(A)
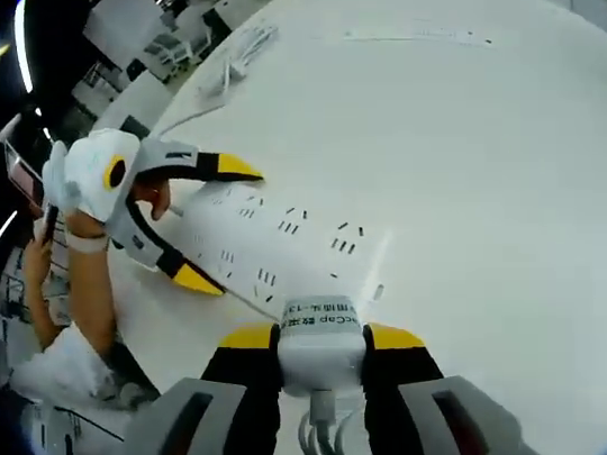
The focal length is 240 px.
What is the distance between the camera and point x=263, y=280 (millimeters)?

183 millimeters

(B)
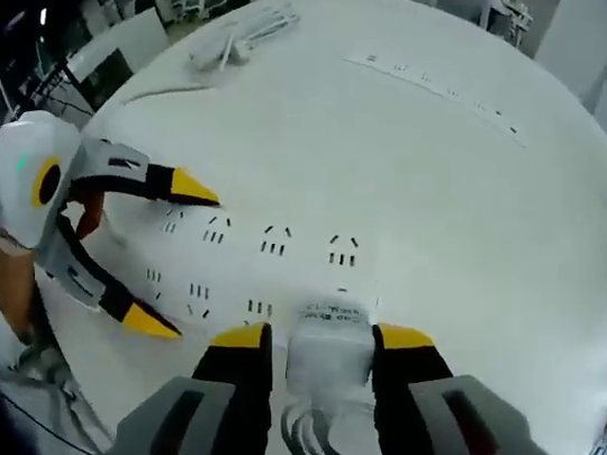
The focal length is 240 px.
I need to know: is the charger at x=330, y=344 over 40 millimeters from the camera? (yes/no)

yes

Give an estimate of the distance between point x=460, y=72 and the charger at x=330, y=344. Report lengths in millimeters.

425 millimeters

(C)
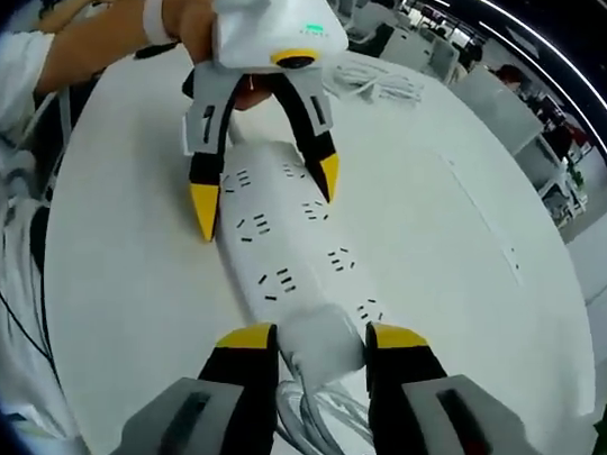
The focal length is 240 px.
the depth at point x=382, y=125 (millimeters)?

354 millimeters

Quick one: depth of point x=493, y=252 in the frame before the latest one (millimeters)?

166 millimeters

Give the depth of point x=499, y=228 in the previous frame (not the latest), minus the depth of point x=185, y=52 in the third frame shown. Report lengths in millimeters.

-178 millimeters

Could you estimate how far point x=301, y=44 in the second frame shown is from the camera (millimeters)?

304 millimeters

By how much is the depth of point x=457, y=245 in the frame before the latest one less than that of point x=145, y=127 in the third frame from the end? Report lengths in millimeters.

1388 millimeters

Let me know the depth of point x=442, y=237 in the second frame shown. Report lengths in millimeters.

177 millimeters

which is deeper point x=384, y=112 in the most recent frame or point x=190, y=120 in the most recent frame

point x=384, y=112 in the most recent frame

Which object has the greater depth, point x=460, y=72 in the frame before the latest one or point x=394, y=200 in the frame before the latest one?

point x=460, y=72 in the frame before the latest one

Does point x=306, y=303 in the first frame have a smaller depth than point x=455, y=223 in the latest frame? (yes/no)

yes

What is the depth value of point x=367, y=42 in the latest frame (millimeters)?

2288 millimeters

